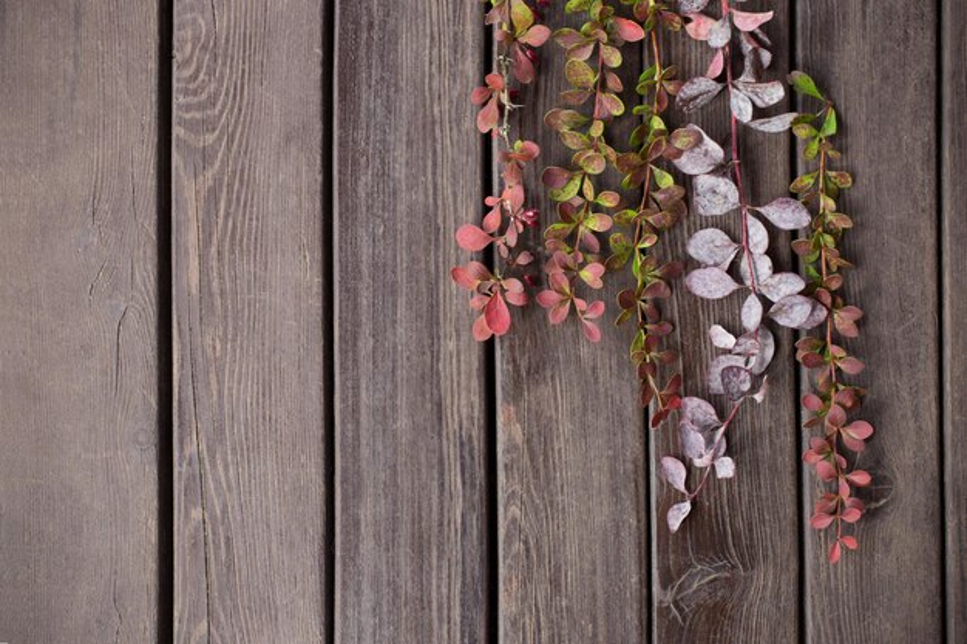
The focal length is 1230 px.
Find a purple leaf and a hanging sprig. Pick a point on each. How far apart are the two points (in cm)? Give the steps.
Purple leaf: at (711, 283), depth ≈ 70.2 cm
Hanging sprig: at (836, 326), depth ≈ 70.9 cm
Gap across the image ≈ 7.8 cm
Depth gap = 70.9 − 70.2 = 0.7 cm
Distance = √(gap across the image² + depth gap²) = √(7.8² + 0.7²) = 7.8 cm
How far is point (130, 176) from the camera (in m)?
0.73
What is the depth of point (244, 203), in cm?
72.4
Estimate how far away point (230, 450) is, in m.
0.72
